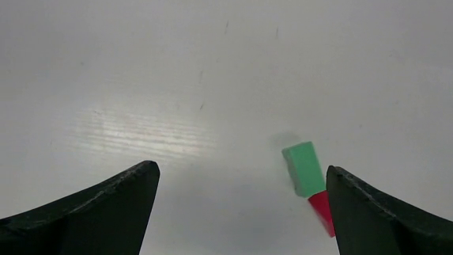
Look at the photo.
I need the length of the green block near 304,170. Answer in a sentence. Based on the photo, the length of the green block near 304,170 is estimated at 59 millimeters.
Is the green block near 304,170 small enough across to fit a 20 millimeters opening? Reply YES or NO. NO
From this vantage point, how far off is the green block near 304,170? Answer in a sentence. The photo places the green block near 304,170 at a depth of 354 millimeters.
